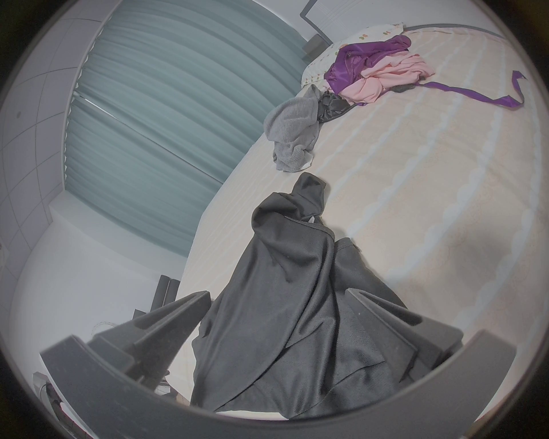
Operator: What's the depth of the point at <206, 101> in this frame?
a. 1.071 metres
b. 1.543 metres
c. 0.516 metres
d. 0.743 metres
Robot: a.
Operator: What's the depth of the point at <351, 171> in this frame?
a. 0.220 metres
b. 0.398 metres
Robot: a.
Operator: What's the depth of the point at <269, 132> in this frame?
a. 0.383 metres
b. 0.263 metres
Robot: a.
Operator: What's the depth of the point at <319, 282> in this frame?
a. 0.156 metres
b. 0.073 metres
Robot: a.
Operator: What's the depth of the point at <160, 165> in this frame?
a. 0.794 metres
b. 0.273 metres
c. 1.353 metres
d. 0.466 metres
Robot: c.
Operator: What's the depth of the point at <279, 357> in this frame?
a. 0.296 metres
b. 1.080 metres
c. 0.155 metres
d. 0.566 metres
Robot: c.
